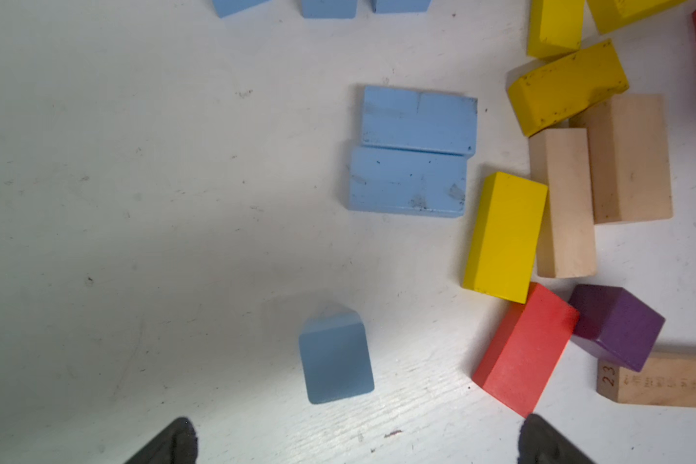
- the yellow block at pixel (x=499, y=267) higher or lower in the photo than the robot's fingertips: Higher.
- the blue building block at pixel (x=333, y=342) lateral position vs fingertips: 1 cm to the left.
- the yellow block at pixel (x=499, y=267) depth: 17 cm.
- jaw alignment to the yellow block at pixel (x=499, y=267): 7 cm to the right and 0 cm up.
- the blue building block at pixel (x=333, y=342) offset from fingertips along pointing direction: 5 cm.
